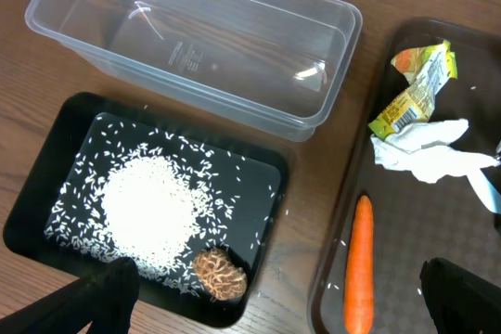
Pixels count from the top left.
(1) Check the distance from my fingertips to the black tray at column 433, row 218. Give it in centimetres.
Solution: 30.2
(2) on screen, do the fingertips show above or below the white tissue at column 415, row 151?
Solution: below
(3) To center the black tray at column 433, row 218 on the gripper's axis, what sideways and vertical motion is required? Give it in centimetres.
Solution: 17.2 to the right / 13.0 down
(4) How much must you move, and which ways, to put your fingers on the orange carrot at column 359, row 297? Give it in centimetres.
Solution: 7.8 to the right / 17.9 down / 14.4 forward
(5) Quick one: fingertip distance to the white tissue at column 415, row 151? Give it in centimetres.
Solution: 27.6
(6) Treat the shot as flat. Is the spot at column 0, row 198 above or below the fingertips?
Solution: above
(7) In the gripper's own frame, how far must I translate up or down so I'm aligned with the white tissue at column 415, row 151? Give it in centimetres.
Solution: 5.6 down
